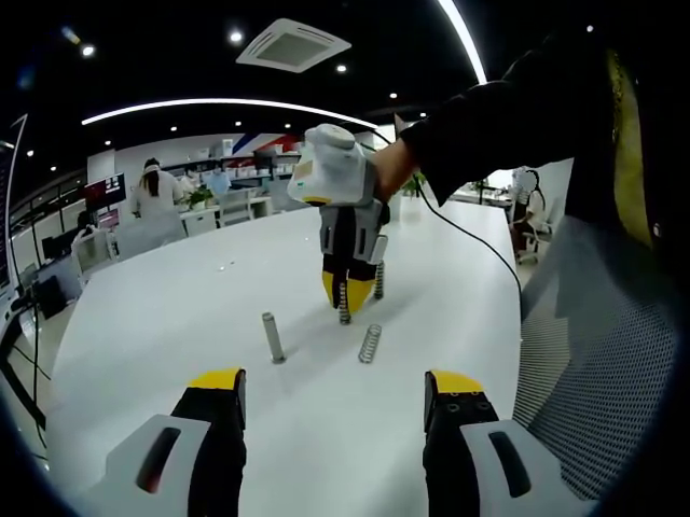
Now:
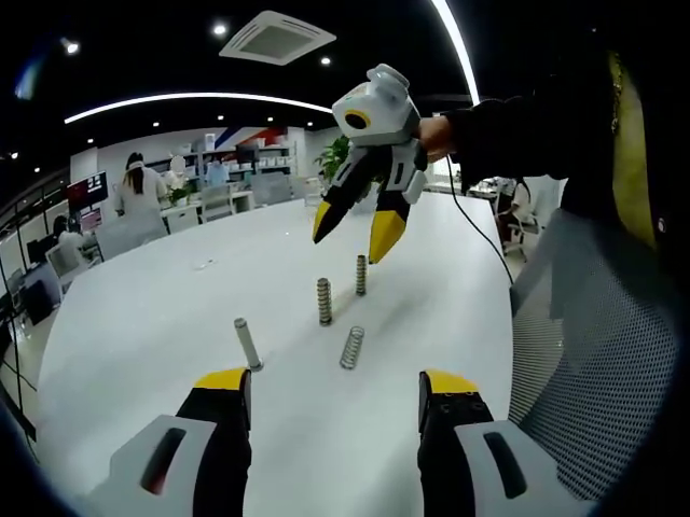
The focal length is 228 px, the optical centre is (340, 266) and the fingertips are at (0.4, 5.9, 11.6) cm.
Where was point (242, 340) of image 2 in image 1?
[268, 333]
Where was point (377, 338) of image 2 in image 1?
[394, 336]
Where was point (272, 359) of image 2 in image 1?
[294, 352]
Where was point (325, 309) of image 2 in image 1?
[344, 309]
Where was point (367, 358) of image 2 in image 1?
[383, 354]
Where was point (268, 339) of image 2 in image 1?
[292, 334]
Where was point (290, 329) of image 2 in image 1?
[312, 325]
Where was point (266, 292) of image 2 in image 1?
[287, 293]
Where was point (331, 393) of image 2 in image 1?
[348, 387]
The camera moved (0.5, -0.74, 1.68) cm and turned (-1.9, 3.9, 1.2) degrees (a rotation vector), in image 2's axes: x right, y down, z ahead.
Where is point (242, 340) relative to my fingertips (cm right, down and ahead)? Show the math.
Same point in image 1: (268, 333)
Lens distortion: too large to triangulate
Depth ≈ 18.2 cm
Right of the camera ≈ -8.8 cm
Down from the camera ≈ 6.6 cm
From the fingertips = (right, down, depth) - fingertips = (-8.8, 6.6, 18.2) - (0.4, 5.9, 11.6) = (-9.2, 0.7, 6.6) cm
Would closing now pinch that exact spot? no
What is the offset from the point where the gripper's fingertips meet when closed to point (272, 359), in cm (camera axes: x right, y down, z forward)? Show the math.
Same point in image 1: (294, 352)
Lens distortion: too large to triangulate
Depth ≈ 21.4 cm
Right of the camera ≈ -7.0 cm
Down from the camera ≈ 9.5 cm
From the fingertips = (right, down, depth) - fingertips = (-7.0, 9.5, 21.4) - (0.4, 5.9, 11.6) = (-7.4, 3.6, 9.8) cm
Would closing now pinch that exact spot? no
